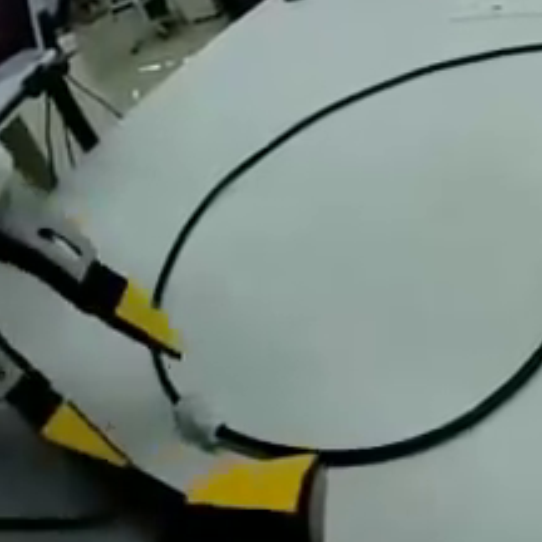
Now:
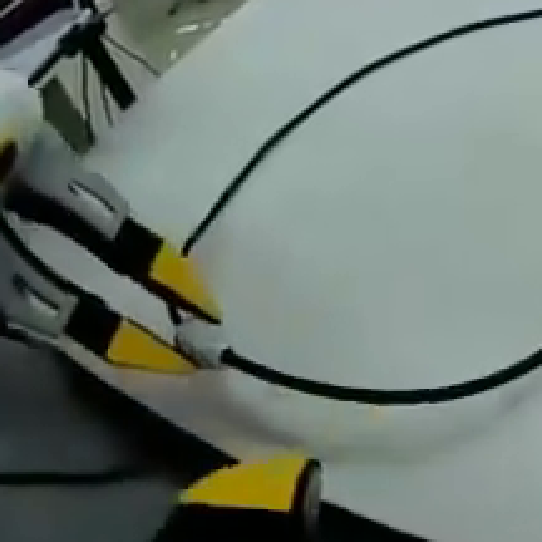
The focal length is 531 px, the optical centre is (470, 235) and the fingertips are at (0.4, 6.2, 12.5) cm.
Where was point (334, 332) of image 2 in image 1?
[292, 373]
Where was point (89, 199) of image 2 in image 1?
[56, 243]
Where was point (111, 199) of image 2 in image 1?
[78, 242]
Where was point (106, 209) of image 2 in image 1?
[74, 252]
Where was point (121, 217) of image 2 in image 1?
[88, 259]
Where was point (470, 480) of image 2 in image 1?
[431, 516]
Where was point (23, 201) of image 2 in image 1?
out of view
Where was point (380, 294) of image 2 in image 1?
[338, 335]
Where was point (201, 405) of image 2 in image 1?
[167, 448]
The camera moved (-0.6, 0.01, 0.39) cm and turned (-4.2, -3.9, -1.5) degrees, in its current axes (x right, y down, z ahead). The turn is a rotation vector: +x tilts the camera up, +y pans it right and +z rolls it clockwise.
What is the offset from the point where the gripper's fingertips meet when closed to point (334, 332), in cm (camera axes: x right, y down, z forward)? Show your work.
Match in image 1: (292, 373)
Lens distortion: too large to triangulate
Depth by eye ≈ 28.6 cm
Right of the camera ≈ -7.5 cm
Down from the camera ≈ 5.4 cm
From the fingertips = (right, down, depth) − fingertips = (-7.5, 5.4, 28.6) − (0.4, 6.2, 12.5) = (-7.9, -0.8, 16.1) cm
Is that point where the fingertips would close? no
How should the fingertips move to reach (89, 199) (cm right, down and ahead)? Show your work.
Match in image 1: (56, 243)
Lens distortion: too large to triangulate
Depth by eye ≈ 19.9 cm
Right of the camera ≈ -17.6 cm
Down from the camera ≈ -1.7 cm
From the fingertips = (right, down, depth) − fingertips = (-17.6, -1.7, 19.9) − (0.4, 6.2, 12.5) = (-18.0, -7.9, 7.4) cm
Is that point where the fingertips would close? no
